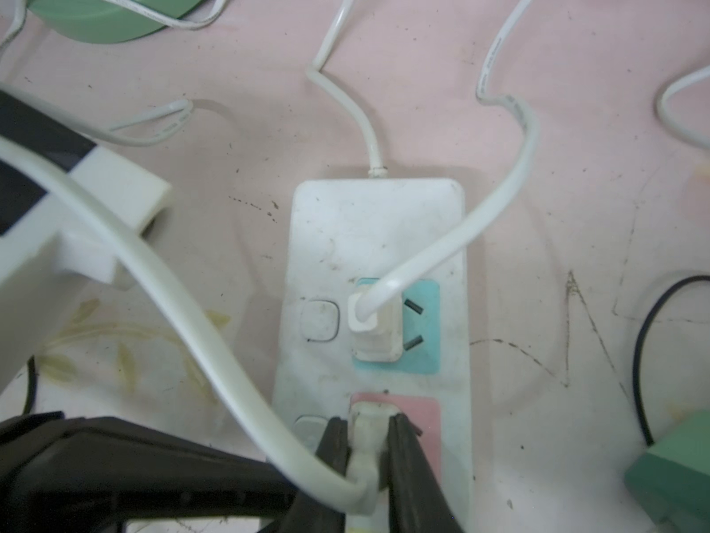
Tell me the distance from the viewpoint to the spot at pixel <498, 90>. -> 6.5 inches.
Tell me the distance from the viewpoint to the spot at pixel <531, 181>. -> 6.0 inches.
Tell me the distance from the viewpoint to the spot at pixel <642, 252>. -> 5.4 inches.
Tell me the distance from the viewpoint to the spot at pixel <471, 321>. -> 5.6 inches.
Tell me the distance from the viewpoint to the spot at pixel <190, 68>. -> 7.9 inches.
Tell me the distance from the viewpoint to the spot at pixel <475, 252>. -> 5.8 inches.
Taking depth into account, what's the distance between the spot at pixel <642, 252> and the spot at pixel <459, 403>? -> 4.5 inches.
